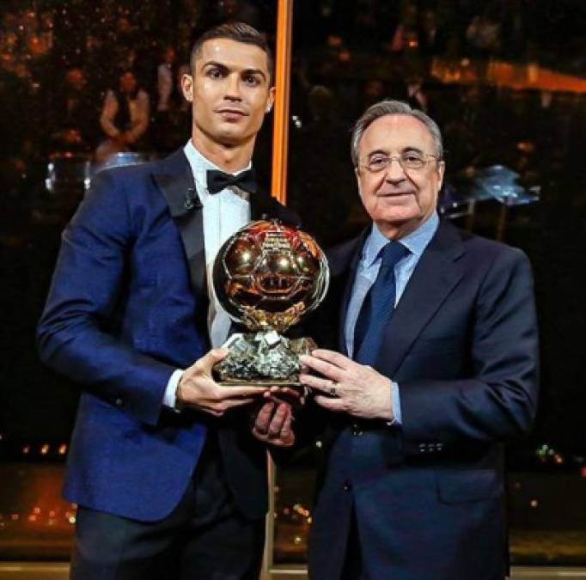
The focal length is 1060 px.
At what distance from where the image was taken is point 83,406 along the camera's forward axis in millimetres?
1833

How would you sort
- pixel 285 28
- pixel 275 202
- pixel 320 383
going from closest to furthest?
pixel 320 383 → pixel 275 202 → pixel 285 28

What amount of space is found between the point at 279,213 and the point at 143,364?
42 cm

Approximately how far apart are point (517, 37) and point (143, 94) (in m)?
1.16

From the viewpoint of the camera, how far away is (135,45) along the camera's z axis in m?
3.18

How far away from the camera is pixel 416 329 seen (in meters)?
1.72

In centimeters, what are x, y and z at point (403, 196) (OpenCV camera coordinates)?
(19, -16, 178)

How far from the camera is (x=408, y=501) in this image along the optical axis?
170cm

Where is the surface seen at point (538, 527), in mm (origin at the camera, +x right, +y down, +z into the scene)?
(815, 788, 3527)

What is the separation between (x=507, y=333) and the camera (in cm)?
170

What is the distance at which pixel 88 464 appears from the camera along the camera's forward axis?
179 centimetres

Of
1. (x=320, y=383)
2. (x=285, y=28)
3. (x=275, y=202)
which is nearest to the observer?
(x=320, y=383)

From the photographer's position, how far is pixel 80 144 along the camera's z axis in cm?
322

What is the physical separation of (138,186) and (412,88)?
164cm

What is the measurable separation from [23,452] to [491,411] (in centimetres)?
213

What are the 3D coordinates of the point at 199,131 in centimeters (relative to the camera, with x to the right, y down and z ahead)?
(-17, -28, 188)

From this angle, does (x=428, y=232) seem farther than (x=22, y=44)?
No

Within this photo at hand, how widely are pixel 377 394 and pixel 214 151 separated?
0.54 m

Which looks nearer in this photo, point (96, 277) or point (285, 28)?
point (96, 277)

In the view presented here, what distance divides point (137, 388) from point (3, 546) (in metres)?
1.98

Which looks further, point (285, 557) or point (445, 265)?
point (285, 557)

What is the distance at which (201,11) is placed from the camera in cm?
319

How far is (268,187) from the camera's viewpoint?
3.21 meters
